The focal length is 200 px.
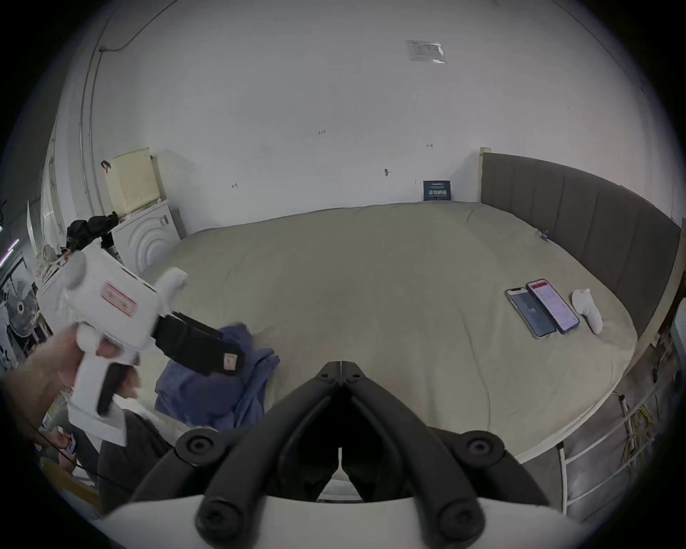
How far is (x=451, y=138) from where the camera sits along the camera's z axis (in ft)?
2.965

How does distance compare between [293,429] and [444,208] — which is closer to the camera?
[293,429]

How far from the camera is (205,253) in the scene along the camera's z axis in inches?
32.51

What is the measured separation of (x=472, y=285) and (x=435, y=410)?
30.4 cm

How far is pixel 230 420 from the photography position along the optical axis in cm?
20.2

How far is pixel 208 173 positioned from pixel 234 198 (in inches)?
11.38

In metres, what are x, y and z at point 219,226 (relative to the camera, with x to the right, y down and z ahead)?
(-0.926, -0.362, 1.317)

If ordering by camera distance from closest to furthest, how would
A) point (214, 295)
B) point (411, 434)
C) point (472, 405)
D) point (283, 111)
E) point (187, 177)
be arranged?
point (411, 434), point (472, 405), point (214, 295), point (283, 111), point (187, 177)

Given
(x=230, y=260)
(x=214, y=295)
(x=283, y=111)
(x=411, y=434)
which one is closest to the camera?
(x=411, y=434)

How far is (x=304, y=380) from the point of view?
283 millimetres

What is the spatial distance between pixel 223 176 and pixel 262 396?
139.2cm

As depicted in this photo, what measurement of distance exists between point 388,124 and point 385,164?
246 millimetres

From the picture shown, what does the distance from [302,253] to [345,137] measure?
30.90 inches

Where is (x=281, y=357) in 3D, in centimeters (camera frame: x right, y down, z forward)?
(-10.6, 14.2, 32.2)

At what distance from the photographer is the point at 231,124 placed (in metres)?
0.922

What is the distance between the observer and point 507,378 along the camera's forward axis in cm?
22.1

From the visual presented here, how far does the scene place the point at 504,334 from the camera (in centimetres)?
28.8

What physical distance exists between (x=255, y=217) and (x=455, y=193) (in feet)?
4.315

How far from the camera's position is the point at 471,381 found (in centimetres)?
23.8

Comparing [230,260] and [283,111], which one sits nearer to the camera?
[230,260]

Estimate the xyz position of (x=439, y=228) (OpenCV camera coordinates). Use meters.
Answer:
(0.357, -0.170, 0.686)

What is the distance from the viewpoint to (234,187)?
3.792ft

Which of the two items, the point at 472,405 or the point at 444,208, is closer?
the point at 472,405
